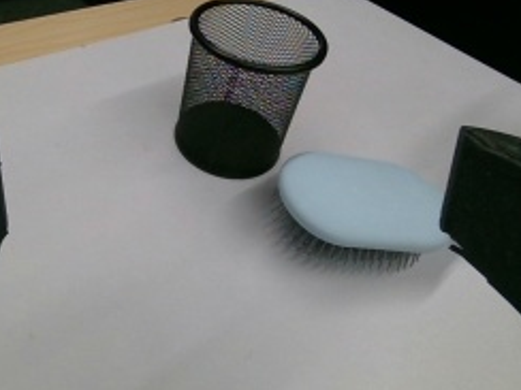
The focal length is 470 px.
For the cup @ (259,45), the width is 7.5 centimetres.
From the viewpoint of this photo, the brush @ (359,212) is 27.2 centimetres away.
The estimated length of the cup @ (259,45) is 12.8 centimetres.
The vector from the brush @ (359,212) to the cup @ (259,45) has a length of 13.9 centimetres.
